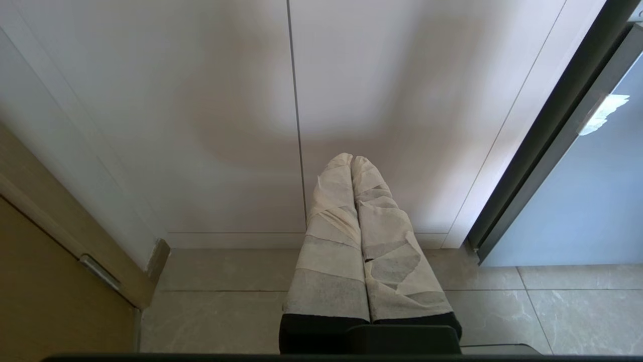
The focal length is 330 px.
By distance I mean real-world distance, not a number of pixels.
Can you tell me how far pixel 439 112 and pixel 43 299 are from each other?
0.882 meters

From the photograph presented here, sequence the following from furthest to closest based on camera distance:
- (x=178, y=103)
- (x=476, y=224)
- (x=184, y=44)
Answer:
(x=476, y=224), (x=178, y=103), (x=184, y=44)

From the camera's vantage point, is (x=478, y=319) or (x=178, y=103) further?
(x=478, y=319)

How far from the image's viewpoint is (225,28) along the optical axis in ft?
1.931

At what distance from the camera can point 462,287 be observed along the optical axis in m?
1.091

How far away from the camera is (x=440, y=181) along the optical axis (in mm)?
907

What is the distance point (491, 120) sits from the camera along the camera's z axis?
2.479 ft

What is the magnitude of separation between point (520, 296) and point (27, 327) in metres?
1.263

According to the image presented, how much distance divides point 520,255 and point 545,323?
214 millimetres

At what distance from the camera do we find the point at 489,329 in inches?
39.61

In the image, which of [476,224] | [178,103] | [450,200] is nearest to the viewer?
[178,103]

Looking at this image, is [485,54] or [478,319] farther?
[478,319]

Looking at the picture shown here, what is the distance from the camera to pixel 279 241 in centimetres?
112.8

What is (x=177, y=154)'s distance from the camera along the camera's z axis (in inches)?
32.00

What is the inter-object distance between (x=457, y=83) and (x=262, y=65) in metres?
0.392

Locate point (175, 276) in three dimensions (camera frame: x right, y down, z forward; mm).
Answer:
(-463, 311, 1103)

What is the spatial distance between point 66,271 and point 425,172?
2.806 ft

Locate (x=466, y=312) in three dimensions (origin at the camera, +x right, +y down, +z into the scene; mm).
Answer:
(469, 410, 1040)

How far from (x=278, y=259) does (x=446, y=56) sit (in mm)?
815

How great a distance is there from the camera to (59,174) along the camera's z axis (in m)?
0.675

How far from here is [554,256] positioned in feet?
3.452

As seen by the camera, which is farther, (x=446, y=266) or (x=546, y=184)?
(x=446, y=266)

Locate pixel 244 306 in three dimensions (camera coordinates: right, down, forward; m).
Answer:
(-0.227, 0.395, 1.061)
